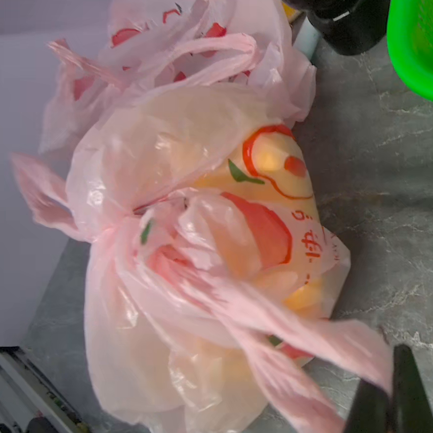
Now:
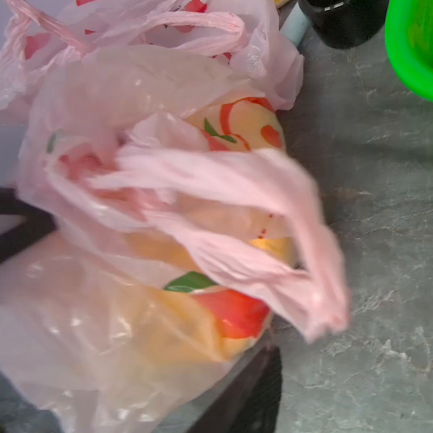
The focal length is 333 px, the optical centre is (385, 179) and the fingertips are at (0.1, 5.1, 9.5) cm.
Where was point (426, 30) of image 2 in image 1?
[428, 30]
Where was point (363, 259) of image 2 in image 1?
[387, 256]
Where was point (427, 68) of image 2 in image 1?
[429, 71]
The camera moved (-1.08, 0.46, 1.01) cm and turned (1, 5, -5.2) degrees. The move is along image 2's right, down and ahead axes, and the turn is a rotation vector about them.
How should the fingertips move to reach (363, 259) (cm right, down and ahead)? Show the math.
Match in image 1: (387, 256)
Lens distortion: small, but non-square pixels can throw off triangulation
Depth by eye ≈ 27.3 cm
Right of the camera ≈ -1.9 cm
Down from the camera ≈ 6.1 cm
Offset = (right, down, depth) − fingertips = (-1.9, 6.1, 27.3) − (0.1, 5.1, 9.5) = (-2.0, 1.0, 17.8) cm
Between the fingers? no
